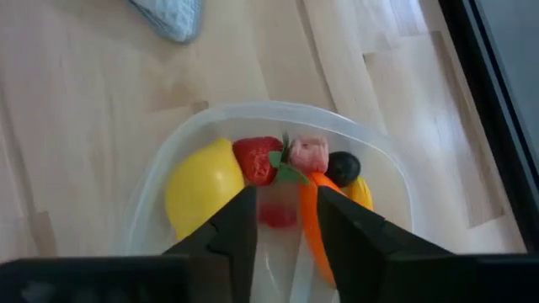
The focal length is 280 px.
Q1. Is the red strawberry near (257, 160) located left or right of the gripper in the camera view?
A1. left

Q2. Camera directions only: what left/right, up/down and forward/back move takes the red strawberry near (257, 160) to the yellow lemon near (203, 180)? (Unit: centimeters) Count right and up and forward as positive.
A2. [-2.7, -1.0, -1.8]

